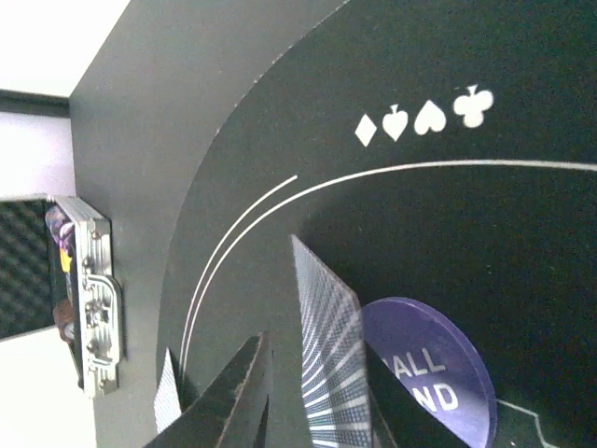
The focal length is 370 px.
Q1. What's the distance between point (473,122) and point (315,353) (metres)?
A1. 0.079 m

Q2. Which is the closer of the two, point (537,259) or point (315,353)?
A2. Point (537,259)

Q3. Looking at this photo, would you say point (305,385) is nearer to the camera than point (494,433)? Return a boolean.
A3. False

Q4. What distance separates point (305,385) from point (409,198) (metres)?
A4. 0.086 m

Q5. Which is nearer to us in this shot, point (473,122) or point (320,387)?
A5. Point (473,122)

